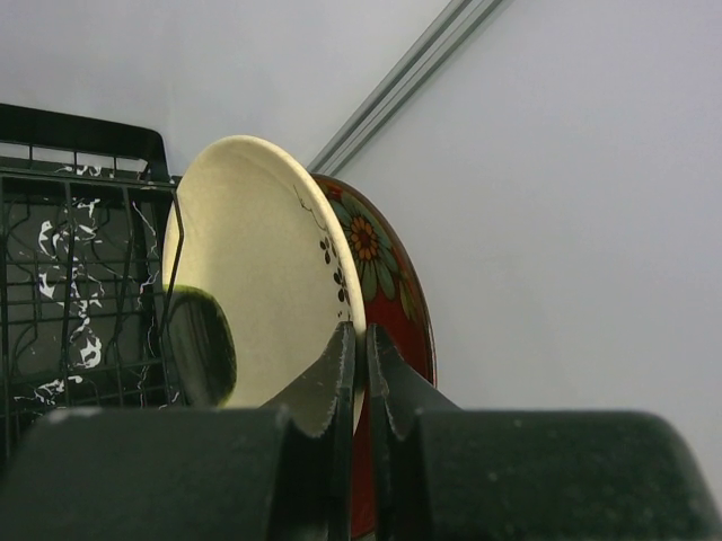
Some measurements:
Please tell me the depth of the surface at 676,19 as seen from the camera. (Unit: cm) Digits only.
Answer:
30
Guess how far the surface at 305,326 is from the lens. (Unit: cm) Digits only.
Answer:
18
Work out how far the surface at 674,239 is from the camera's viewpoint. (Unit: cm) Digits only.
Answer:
30
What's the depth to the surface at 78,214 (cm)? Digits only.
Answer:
44
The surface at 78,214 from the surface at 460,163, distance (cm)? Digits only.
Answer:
38
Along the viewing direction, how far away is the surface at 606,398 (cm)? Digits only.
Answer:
34
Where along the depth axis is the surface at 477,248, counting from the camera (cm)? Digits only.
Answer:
42
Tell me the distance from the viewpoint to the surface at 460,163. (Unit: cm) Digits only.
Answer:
43
